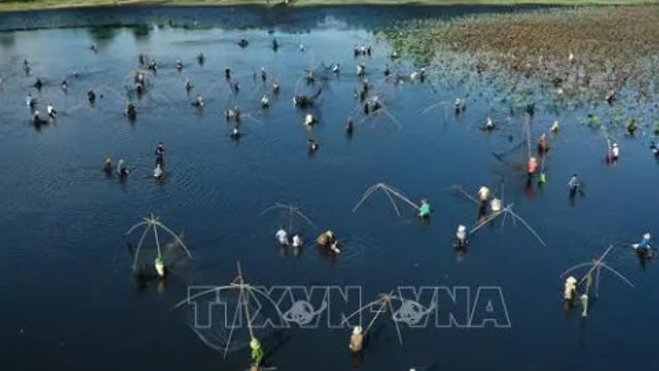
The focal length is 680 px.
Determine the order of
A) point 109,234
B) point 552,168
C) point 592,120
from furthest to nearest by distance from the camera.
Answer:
point 592,120
point 552,168
point 109,234

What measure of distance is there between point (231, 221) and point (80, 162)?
1399cm

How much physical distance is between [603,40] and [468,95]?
27.1 metres

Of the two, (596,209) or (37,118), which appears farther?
(37,118)

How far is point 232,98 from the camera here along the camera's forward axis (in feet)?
187

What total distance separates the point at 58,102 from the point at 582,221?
43.2 m

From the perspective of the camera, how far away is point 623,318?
85.3 feet

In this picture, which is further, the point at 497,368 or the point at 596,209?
the point at 596,209

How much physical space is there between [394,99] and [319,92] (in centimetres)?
621

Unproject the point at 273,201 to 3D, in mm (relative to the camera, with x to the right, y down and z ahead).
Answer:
(-2965, 842, 36339)

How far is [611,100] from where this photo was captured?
171ft

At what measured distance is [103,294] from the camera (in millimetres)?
28229

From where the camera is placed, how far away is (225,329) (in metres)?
25.8

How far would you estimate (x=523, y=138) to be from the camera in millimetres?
45086

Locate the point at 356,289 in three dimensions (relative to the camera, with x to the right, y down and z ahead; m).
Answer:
(1.12, 4.30, 28.11)

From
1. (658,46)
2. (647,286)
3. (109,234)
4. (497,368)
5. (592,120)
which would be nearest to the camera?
(497,368)

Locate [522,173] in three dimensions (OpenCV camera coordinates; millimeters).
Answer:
(11154, -675, 38828)

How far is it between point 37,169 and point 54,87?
2287 cm

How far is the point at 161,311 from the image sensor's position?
27.2 meters

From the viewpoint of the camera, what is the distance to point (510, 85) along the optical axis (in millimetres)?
57361

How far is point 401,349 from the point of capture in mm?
24662

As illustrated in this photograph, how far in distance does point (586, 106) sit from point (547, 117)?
448cm

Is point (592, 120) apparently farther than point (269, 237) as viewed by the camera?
Yes
